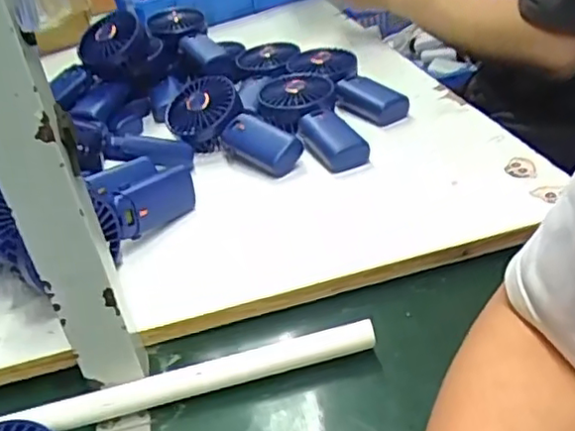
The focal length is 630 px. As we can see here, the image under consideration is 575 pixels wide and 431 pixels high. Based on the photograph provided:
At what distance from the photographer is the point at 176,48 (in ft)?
2.751

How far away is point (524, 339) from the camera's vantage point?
34.4cm

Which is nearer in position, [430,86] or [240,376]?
[240,376]

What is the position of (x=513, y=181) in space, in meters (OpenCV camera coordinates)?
(0.200, -0.030, 0.573)

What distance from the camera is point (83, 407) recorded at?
0.418 meters

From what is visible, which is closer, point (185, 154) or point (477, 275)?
point (477, 275)

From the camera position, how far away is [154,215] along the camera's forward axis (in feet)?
1.852

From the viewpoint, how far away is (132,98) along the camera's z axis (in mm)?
767

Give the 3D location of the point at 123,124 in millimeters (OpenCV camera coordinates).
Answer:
(-196, -109, 749)

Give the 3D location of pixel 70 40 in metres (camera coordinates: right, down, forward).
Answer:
(-0.385, -0.312, 1.109)

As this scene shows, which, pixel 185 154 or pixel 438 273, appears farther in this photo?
pixel 185 154

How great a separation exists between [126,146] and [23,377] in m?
0.255

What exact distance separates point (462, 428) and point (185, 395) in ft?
0.637

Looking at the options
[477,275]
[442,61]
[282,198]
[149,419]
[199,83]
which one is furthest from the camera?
[442,61]

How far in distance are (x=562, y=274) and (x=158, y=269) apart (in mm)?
363

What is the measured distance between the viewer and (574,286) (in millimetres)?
304

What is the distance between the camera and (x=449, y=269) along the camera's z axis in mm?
513

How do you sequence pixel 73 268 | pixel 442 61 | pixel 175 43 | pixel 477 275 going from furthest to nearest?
pixel 442 61 > pixel 175 43 > pixel 477 275 > pixel 73 268

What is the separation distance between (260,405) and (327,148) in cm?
29.5

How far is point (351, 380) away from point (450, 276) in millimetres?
128

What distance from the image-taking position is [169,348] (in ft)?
1.564

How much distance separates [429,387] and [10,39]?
32.8 centimetres

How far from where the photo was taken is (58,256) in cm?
36.7
